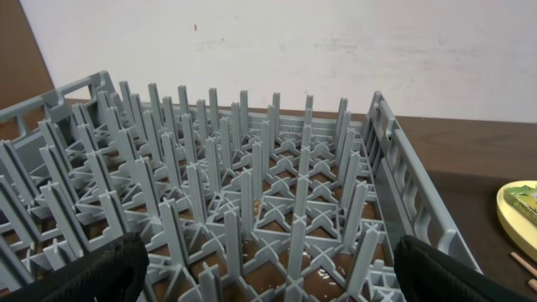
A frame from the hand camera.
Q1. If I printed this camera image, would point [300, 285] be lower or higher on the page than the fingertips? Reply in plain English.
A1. In the camera image, point [300, 285] appears lower than the fingertips.

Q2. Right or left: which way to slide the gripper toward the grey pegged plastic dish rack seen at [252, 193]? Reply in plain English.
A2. Left, judging by the image.

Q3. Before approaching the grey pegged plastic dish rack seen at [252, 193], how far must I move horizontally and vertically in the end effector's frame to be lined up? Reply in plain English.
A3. It's 1.7 cm to the left and 8.1 cm down.

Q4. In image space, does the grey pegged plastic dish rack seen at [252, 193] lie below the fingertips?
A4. No.

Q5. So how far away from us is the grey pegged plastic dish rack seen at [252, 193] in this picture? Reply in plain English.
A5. It's roughly 26.6 cm from the lens.

